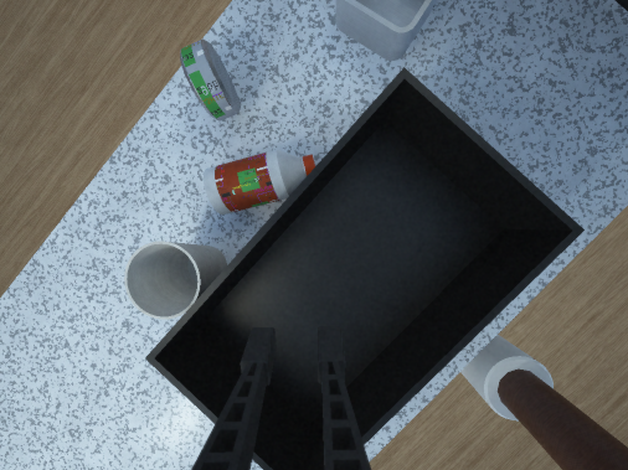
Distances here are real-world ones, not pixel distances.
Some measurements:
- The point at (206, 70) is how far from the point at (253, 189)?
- 0.14 meters
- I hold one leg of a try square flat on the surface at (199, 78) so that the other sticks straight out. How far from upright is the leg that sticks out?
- 22 deg
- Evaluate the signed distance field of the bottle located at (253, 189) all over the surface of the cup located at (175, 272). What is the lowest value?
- 0.05 meters
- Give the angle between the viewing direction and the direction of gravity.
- 5 deg
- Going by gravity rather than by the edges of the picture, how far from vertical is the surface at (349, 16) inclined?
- 0 deg
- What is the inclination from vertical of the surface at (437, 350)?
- 0 deg
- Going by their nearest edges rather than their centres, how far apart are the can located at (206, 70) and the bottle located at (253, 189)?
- 0.06 meters
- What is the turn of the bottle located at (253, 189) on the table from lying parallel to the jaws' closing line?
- 13 deg
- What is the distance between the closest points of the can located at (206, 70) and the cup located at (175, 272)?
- 0.16 meters
